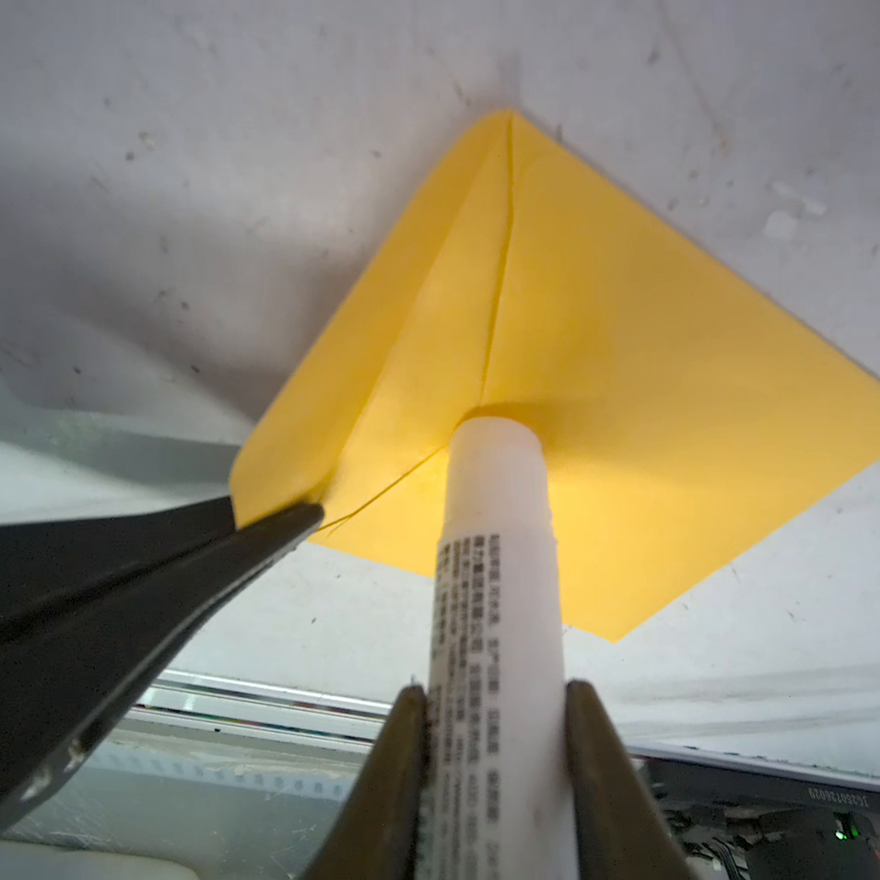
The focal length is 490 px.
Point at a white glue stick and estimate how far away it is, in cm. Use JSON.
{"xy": [497, 790], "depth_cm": 7.1}
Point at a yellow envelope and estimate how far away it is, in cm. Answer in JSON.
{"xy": [536, 306], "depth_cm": 9.5}
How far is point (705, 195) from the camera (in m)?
0.084
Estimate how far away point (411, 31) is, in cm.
7.1
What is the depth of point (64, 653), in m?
0.076
